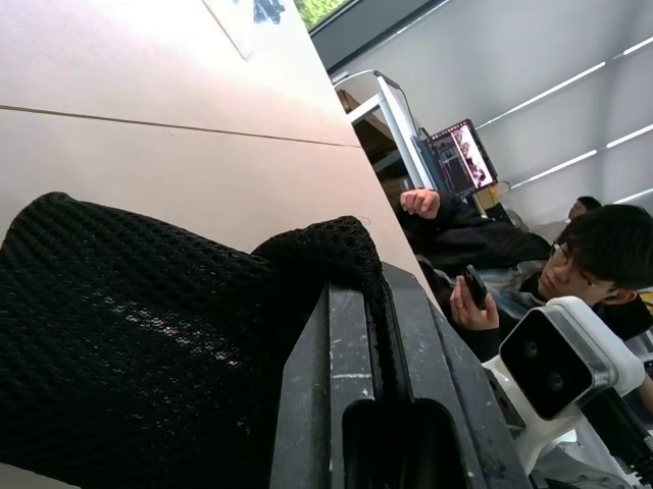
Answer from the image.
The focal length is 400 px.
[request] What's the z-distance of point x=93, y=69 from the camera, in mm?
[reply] 234
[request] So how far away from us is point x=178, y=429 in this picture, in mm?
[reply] 86
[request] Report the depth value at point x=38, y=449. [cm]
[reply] 9.0
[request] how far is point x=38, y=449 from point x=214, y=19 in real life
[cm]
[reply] 41.5
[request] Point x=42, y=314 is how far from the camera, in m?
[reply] 0.095
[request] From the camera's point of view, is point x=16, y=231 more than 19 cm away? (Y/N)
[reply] N
